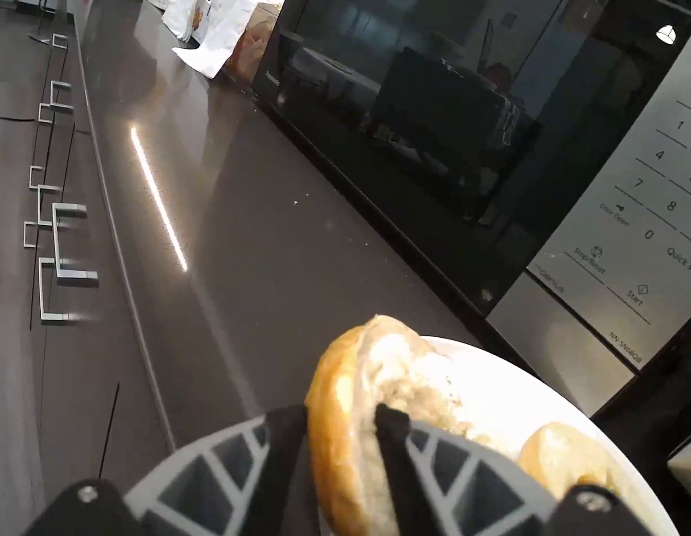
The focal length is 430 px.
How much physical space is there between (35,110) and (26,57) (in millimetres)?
1003

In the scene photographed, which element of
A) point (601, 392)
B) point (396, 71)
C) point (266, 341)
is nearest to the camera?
point (266, 341)

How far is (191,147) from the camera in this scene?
332mm

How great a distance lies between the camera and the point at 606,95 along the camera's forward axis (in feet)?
0.737

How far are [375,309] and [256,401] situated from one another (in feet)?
0.371

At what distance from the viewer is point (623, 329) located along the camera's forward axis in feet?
0.687

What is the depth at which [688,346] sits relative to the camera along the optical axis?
0.189 m

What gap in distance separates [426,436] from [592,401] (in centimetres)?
16.7

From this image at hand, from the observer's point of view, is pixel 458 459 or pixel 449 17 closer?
pixel 458 459

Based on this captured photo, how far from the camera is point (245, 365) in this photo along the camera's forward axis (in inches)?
6.69

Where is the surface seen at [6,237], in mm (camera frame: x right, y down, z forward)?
(-1156, -117, 1338)

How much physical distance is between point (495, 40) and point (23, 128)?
2.444 meters

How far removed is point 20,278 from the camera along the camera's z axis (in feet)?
4.045

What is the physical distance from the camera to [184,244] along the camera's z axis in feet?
0.725

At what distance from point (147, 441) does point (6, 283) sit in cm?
142.3

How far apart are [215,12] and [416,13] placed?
0.393 metres

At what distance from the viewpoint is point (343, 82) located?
0.399 m

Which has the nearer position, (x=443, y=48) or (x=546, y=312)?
(x=546, y=312)

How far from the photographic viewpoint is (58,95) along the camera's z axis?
23.03 inches

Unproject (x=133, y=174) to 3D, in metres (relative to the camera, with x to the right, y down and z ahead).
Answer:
(-0.129, -0.059, 0.257)

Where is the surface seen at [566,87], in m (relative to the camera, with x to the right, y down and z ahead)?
(0.128, -0.106, 0.243)

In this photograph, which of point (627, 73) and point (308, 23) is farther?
point (308, 23)

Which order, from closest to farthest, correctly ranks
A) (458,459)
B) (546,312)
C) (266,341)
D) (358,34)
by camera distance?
(458,459) → (266,341) → (546,312) → (358,34)
